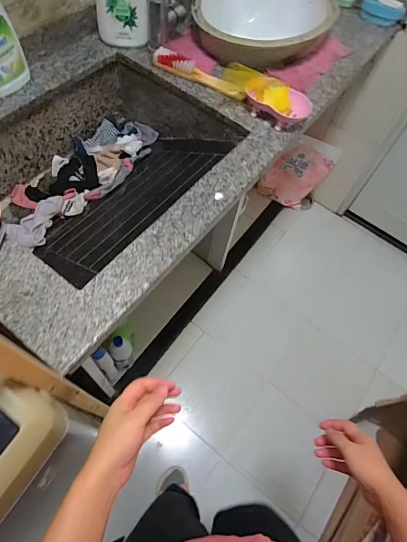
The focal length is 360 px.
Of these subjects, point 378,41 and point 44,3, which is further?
point 378,41

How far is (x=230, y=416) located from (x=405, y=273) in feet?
3.18

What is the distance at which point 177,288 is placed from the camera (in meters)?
1.40

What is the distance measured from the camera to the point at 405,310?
1.49m

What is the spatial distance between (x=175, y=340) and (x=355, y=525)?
77.5cm

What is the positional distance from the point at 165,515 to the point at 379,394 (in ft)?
3.12

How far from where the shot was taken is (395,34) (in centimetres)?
108.3

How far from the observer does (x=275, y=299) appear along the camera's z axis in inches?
58.87

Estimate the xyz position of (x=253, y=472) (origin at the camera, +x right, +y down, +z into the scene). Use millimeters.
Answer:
(165, 662, 1195)

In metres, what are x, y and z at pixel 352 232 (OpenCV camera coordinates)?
(0.687, -0.180, 1.671)

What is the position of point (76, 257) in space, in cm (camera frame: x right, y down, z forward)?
(-24.5, -2.7, 69.5)

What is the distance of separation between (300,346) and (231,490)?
23.32 inches

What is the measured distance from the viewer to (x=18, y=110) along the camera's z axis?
752 millimetres

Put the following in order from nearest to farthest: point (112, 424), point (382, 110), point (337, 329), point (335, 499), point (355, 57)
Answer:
point (112, 424) < point (355, 57) < point (335, 499) < point (382, 110) < point (337, 329)

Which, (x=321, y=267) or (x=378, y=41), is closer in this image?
(x=378, y=41)

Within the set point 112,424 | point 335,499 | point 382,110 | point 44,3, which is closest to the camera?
point 112,424

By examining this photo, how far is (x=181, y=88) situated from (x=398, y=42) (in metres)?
0.76

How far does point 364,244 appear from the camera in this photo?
1.65 m

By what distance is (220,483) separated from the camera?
117.7 cm

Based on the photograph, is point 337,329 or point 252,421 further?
point 337,329

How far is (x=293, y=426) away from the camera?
1.25 m

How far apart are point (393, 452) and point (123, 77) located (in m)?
1.40

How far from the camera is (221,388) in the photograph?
50.88 inches
